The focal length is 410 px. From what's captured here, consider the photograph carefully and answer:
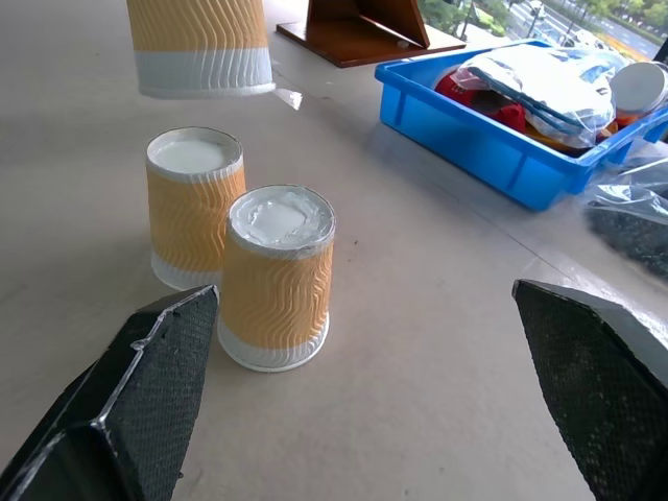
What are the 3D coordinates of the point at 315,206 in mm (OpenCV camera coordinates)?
(-6, -24, 221)

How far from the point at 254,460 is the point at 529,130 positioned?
41.6 centimetres

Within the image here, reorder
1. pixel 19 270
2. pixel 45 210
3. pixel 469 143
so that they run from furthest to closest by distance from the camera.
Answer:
pixel 469 143 > pixel 45 210 > pixel 19 270

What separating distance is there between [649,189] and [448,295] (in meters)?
0.22

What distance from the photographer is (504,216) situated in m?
0.39

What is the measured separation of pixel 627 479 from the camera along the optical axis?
6.4 centimetres

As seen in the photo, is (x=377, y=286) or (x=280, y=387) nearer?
(x=280, y=387)

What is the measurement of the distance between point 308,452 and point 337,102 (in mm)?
418

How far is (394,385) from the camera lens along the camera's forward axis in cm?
23.9

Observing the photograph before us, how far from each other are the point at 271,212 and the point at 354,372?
105 mm

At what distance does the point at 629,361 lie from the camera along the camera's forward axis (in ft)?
0.21

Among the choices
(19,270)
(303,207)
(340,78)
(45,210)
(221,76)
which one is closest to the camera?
(221,76)

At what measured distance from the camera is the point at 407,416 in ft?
0.74

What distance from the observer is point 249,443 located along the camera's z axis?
205 millimetres

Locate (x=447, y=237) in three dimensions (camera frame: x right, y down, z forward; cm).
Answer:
(10.2, -1.2, 35.0)

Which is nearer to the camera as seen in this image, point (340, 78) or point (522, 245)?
point (522, 245)

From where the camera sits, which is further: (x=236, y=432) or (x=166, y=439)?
(x=236, y=432)

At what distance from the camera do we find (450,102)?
401 mm

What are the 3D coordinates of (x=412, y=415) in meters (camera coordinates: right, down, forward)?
(0.048, 0.090, 0.227)

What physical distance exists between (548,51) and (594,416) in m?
0.57

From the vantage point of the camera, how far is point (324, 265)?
0.21 meters

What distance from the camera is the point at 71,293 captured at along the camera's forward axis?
0.833 feet

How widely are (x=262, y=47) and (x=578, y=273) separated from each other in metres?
0.30
